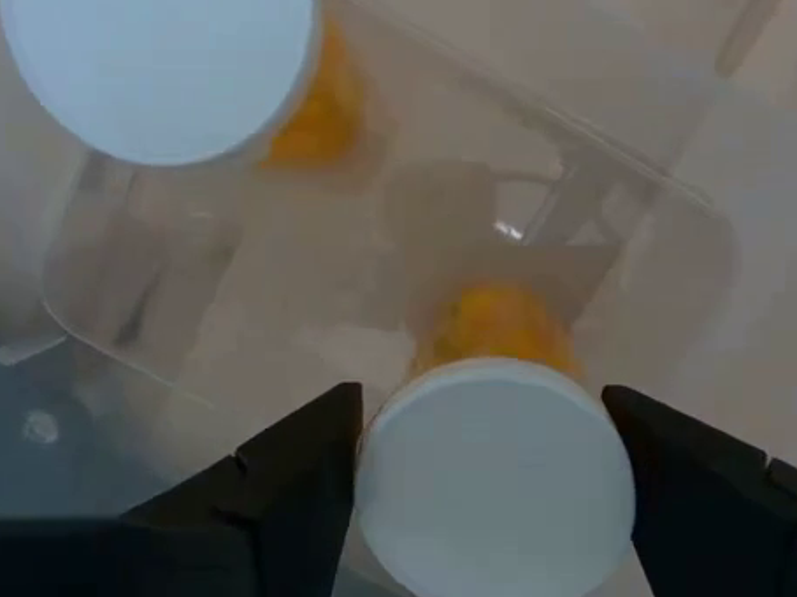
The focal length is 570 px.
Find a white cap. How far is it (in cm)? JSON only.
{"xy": [497, 496], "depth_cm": 8.0}
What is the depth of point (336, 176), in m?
0.15
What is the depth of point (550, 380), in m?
0.08
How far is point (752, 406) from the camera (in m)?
0.17
